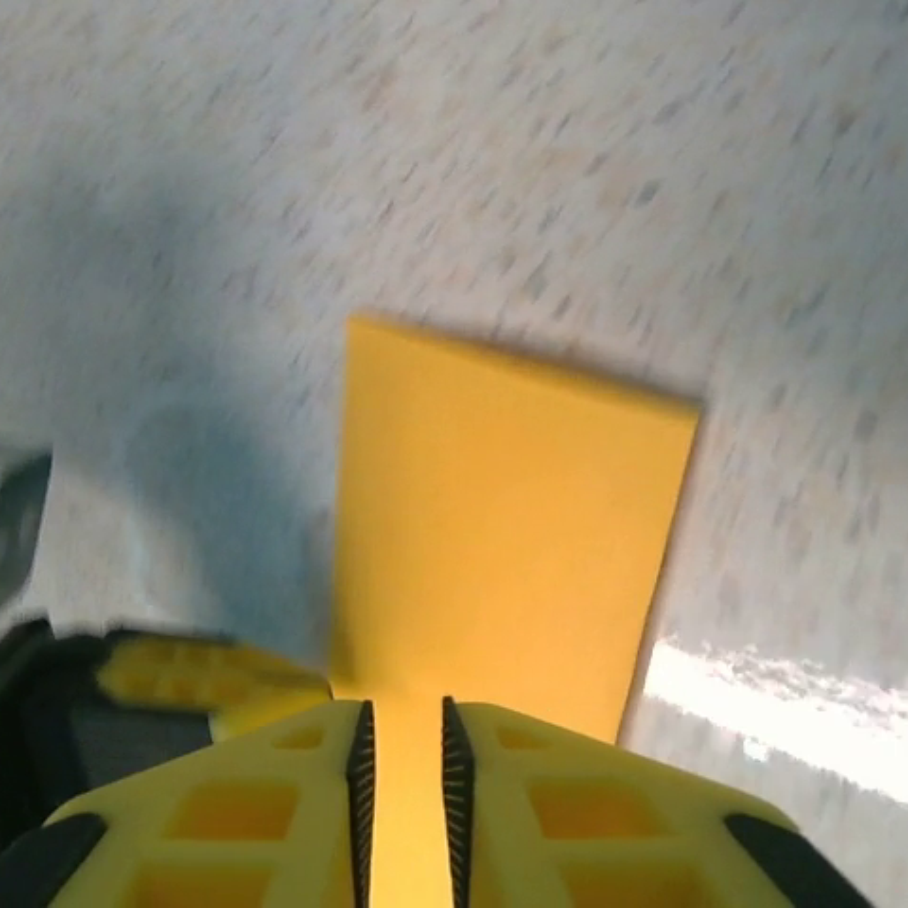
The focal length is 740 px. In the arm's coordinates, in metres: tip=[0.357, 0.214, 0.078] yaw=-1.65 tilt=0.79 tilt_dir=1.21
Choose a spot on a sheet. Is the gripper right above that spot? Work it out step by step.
Sheet: pixel (509, 511)
Where the gripper would land: (667, 567)
Gap right in the image ≈ -0.037 m
Gap up in the image ≈ 0.003 m
Image right, in the arm's axes = (cos(yaw), sin(yaw)) = (cos(-1.65), sin(-1.65)) = (-0.079, -0.997)
Image up, in the arm's axes = (-sin(yaw), cos(yaw)) = (0.997, -0.079)
Move = gap right × image right + gap up × image up = -0.037 × (-0.079, -0.997) + 0.003 × (0.997, -0.079) = (0.006, 0.037) m
New position = tip + move = (0.357, 0.214) + (0.006, 0.037) = (0.363, 0.251) m
Length of the move = √(0.006² + 0.037²) = 0.037 m
Lined up (within 0.02 m)? 0.037 ≥ 0.02, so no
